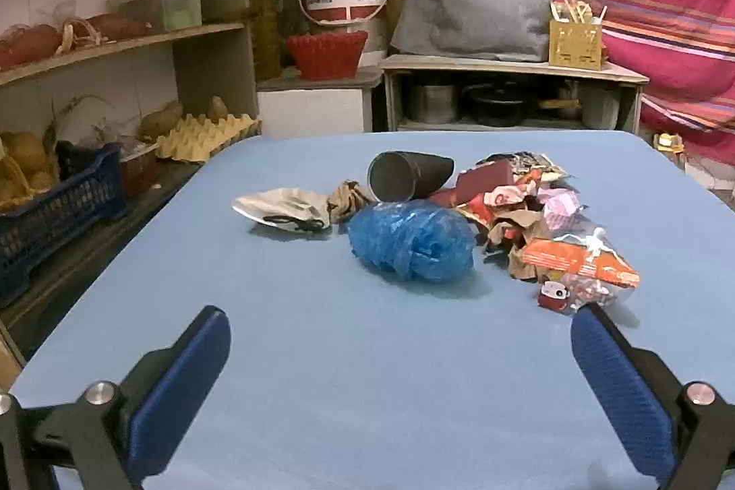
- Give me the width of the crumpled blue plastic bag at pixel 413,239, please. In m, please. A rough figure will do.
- ~0.06 m
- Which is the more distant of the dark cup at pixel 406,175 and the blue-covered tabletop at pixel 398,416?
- the dark cup
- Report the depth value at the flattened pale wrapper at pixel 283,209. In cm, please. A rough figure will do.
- ~39 cm
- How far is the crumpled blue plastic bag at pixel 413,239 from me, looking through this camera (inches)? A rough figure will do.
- ~12 in
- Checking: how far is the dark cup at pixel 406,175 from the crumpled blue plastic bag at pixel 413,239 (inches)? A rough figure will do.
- ~5 in
